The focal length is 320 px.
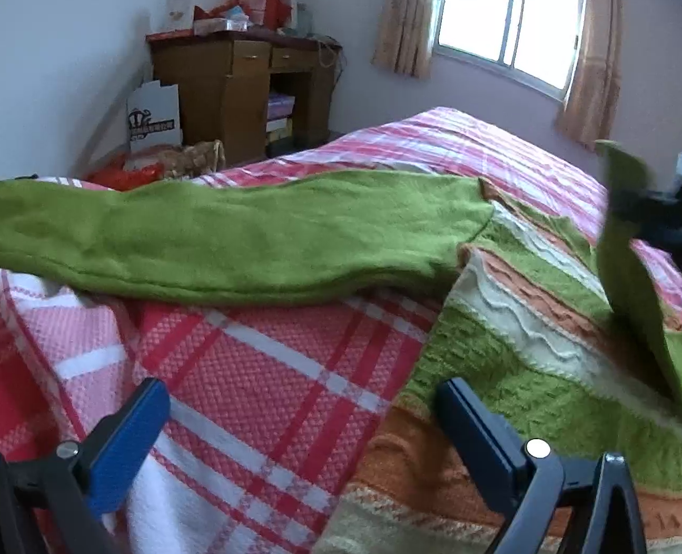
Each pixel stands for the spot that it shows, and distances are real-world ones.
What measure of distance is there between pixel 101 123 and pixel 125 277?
158.9 cm

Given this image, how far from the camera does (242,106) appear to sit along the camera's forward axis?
127.9cm

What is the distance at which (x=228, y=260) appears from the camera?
145 mm

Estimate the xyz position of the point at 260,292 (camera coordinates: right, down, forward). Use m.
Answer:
(-0.034, 0.007, 0.135)

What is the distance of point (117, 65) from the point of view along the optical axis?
3.289 feet

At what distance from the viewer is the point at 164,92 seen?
1.177 m

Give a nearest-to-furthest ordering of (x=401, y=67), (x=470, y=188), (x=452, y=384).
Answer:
(x=452, y=384)
(x=470, y=188)
(x=401, y=67)

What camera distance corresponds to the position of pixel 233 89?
3.860ft

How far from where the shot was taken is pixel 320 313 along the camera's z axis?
0.137 meters

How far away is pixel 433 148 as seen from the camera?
42.1cm

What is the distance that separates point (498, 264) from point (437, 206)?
0.071m

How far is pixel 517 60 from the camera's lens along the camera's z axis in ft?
4.896

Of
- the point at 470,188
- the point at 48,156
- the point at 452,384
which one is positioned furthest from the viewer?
the point at 48,156

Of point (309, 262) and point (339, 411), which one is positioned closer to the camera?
point (339, 411)

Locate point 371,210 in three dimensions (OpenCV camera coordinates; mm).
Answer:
(20, -42, 202)

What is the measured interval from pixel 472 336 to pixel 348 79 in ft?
7.425

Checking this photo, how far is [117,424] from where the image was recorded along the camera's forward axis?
65 mm

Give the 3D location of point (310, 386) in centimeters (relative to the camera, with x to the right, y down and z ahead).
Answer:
(-1.0, 3.9, 11.1)

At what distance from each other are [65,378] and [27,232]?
0.126 metres

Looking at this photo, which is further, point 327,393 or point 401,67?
point 401,67

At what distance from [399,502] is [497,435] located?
35 mm

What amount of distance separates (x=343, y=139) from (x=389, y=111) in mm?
1810

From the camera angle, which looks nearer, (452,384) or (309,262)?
(452,384)
